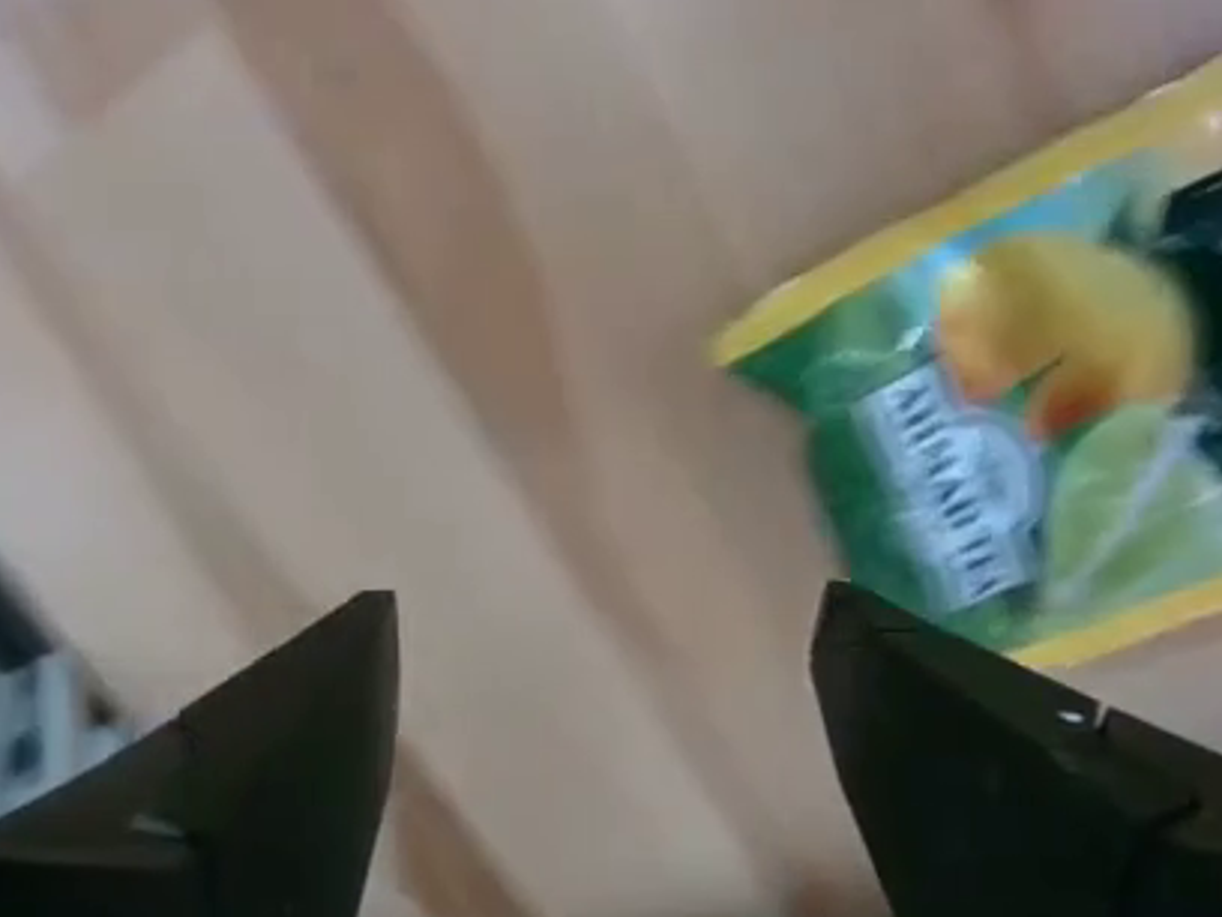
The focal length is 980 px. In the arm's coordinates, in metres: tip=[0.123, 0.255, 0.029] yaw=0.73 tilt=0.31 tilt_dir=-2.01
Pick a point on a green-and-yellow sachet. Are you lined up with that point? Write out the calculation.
Green-and-yellow sachet: pixel (1139, 364)
Going straight down, the gripper lands at: (684, 487)
Error right in the image ≈ 0.053 m
Error up in the image ≈ 0.025 m
Image right, in the arm's axes = (cos(yaw), sin(yaw)) = (cos(0.73), sin(0.73)) = (0.745, 0.667)
Image up, in the arm's axes = (-sin(yaw), cos(yaw)) = (-0.667, 0.745)
Move = error right × image right + error up × image up = 0.053 × (0.745, 0.667) + 0.025 × (-0.667, 0.745) = (0.023, 0.054) m
New position = tip + move = (0.123, 0.255) + (0.023, 0.054) = (0.146, 0.309) m
Length of the move = √(0.023² + 0.054²) = 0.059 m
Lined up (within 0.02 m)? 0.059 ≥ 0.02, so no
